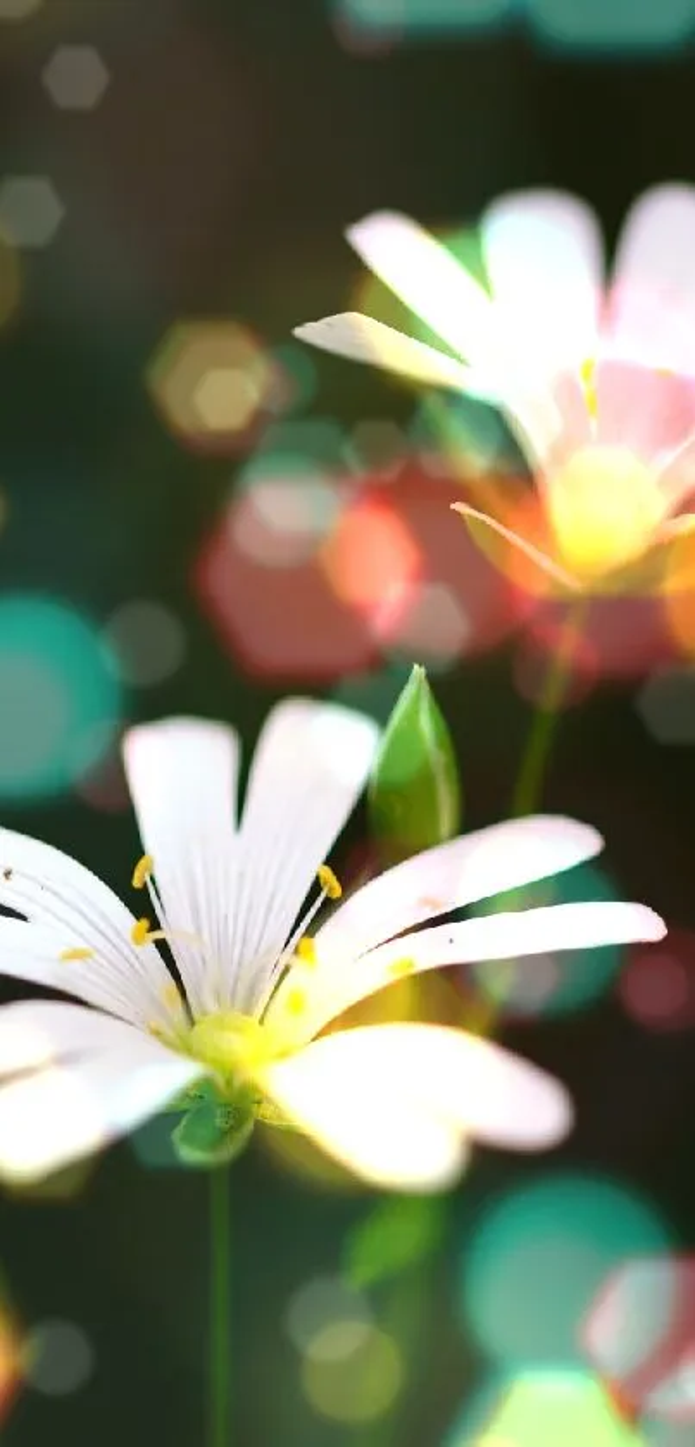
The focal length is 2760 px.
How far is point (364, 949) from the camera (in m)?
0.09
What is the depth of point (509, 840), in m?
0.09
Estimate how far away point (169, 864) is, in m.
0.10
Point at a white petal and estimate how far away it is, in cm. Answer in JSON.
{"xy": [461, 949], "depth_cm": 8.9}
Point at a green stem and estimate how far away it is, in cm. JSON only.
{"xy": [545, 720], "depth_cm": 10.8}
